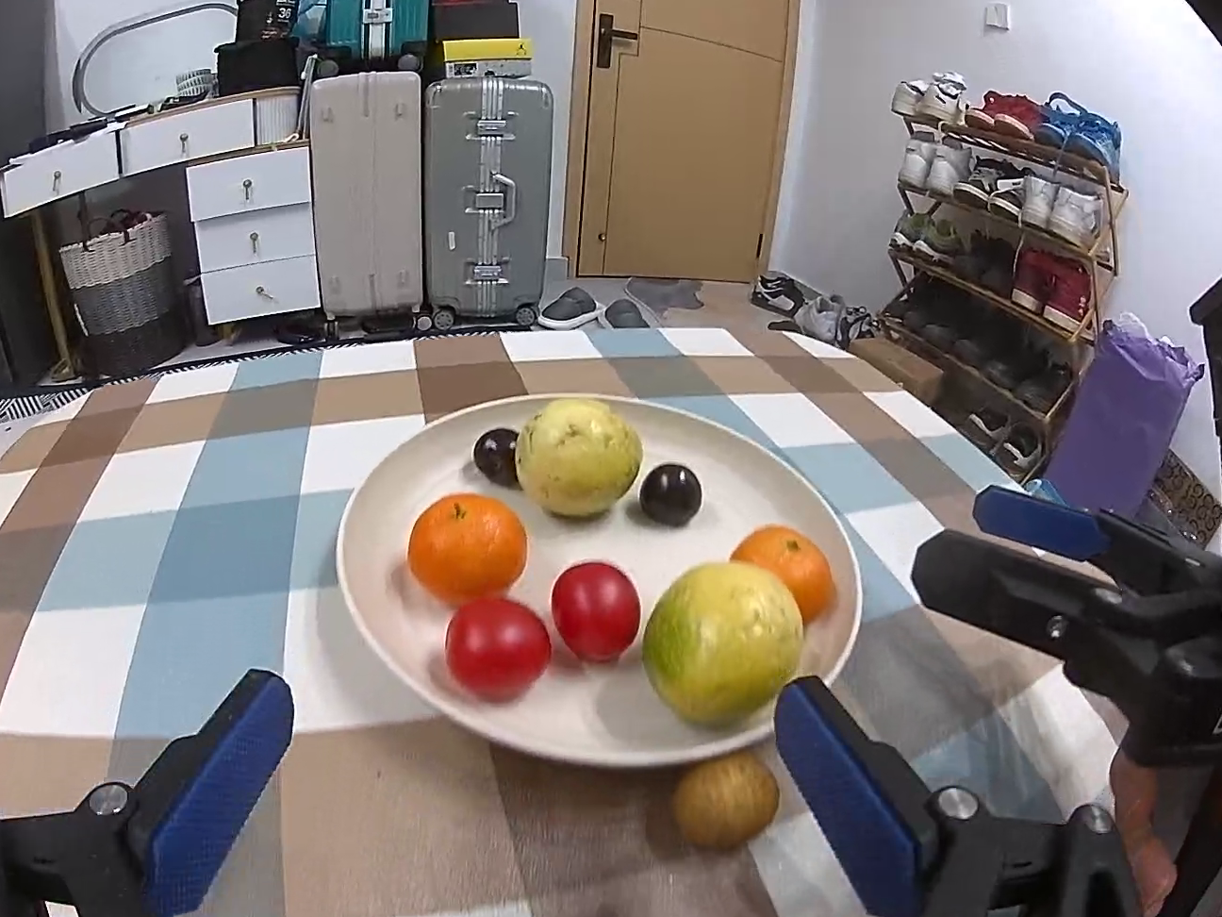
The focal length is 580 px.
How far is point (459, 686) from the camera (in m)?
0.18
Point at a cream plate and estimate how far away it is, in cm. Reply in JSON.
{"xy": [583, 715], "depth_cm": 17.6}
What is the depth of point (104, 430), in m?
0.31
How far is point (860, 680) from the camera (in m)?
0.19
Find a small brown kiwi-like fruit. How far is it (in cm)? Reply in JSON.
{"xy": [724, 800], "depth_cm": 13.1}
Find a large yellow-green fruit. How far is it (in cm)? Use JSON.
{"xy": [724, 634], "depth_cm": 14.7}
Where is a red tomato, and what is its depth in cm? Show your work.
Pixel: (593, 600)
Edge pixels: (595, 562), (595, 661)
Apparent size = 661 - 562 = 99 px
Actual size ≈ 3.2 cm
Distance = focal length * actual size / apparent size = 580 * 3.2 / 99 = 18.7 cm
